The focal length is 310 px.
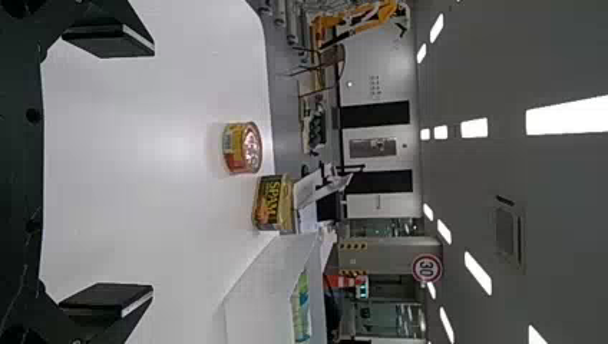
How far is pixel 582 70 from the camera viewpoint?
2592 millimetres

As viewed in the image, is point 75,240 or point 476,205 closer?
point 75,240

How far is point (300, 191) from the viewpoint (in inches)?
54.94

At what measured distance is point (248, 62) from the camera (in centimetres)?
53.2

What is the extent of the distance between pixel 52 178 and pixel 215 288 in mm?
237

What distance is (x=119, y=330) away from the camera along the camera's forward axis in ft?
0.39

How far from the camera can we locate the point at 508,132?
12.573 feet

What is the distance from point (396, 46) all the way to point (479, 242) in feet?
16.97

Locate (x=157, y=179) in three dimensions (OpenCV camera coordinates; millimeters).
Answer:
(-134, 8, 280)

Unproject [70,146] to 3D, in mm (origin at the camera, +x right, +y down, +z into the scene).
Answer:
(-151, -16, 199)

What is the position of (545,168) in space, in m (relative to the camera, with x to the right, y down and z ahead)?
(2.456, -0.026, 3.129)

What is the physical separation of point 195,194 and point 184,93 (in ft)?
0.36

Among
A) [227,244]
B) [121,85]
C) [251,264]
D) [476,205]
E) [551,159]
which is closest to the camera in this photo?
[121,85]

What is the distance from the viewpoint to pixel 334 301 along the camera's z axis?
6.266ft

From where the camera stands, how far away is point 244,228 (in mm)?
472

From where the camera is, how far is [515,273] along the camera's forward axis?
3.83m

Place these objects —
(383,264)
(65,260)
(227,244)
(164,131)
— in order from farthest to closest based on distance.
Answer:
(383,264)
(227,244)
(164,131)
(65,260)

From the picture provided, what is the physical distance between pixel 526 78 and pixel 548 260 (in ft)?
6.45

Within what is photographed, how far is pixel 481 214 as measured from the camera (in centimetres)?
478.8

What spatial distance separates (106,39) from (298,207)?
1.19m

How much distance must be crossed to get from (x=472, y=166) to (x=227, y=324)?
5.47 meters

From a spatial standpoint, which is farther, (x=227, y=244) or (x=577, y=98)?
(x=577, y=98)

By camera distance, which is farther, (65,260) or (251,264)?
(251,264)
